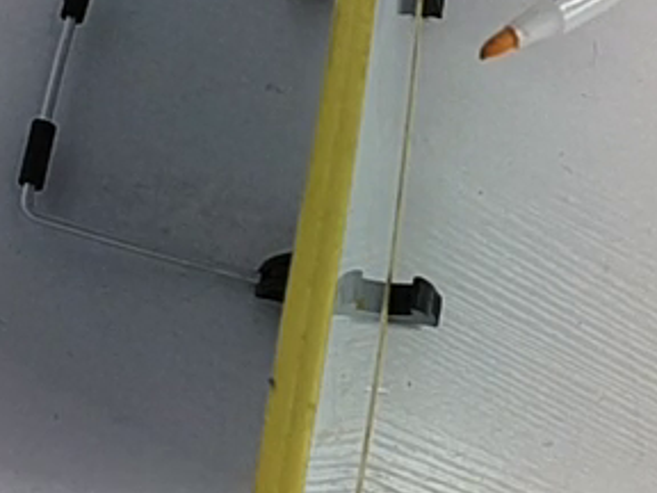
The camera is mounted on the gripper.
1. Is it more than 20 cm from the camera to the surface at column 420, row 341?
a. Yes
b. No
a
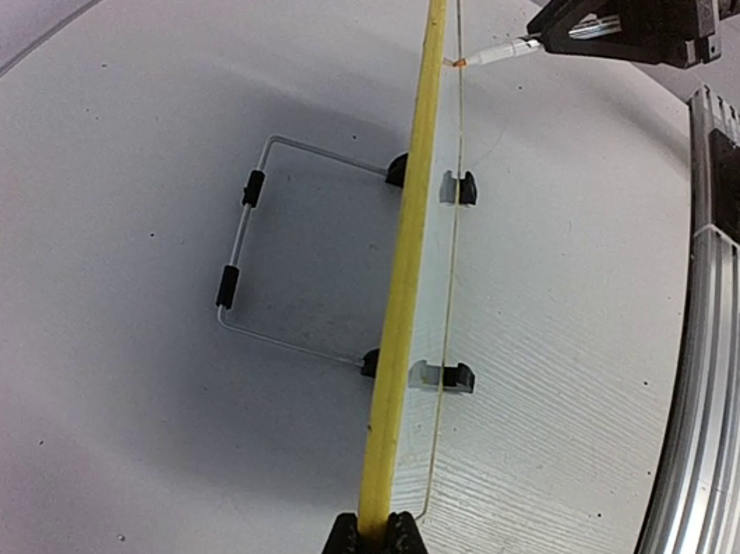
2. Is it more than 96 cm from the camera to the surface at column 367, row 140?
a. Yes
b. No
b
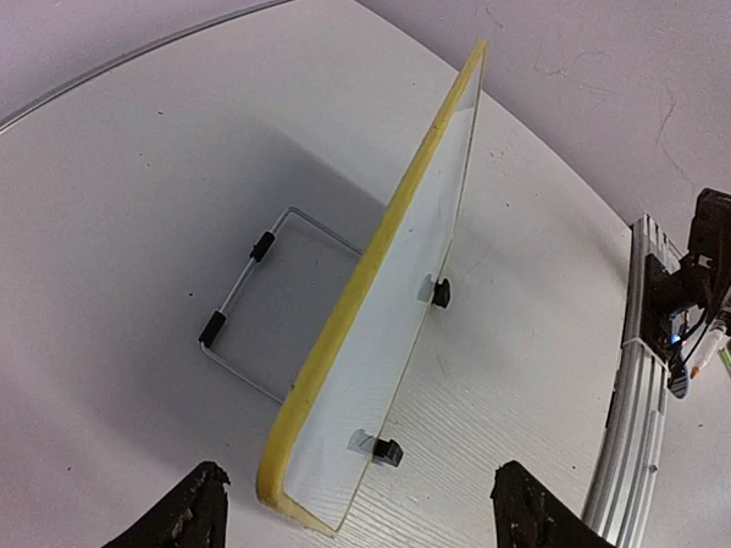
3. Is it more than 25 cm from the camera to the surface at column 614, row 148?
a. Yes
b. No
a
